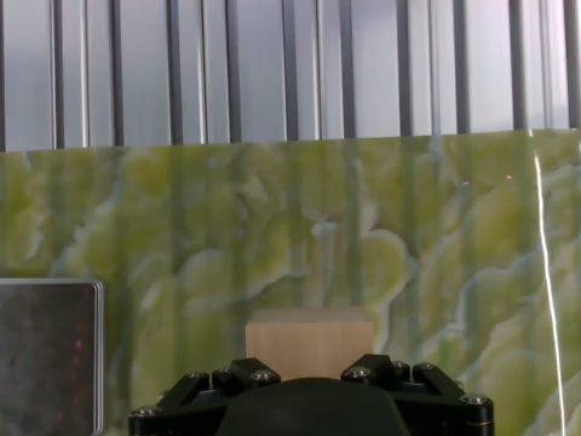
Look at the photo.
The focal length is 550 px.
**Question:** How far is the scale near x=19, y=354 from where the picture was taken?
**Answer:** 36.2 cm, roughly.

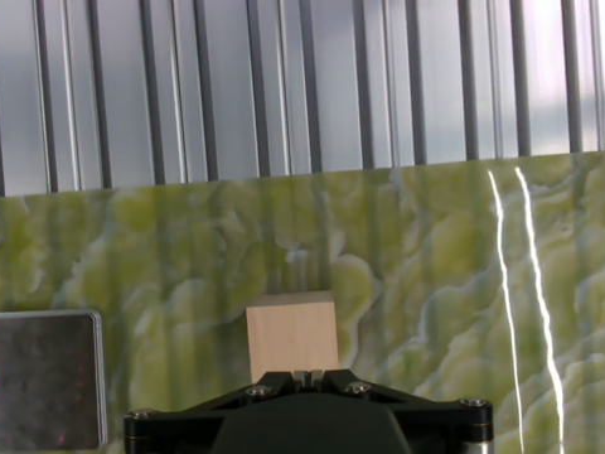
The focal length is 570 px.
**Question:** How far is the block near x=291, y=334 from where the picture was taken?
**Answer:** 37.9 cm, roughly.

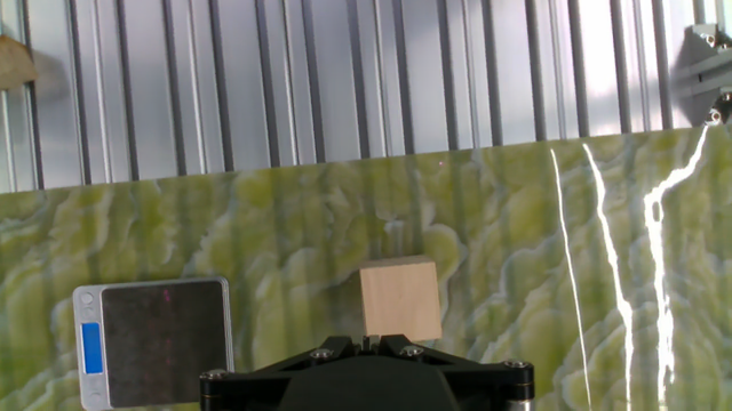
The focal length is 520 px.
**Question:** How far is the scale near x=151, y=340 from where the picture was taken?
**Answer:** 43.3 cm, roughly.

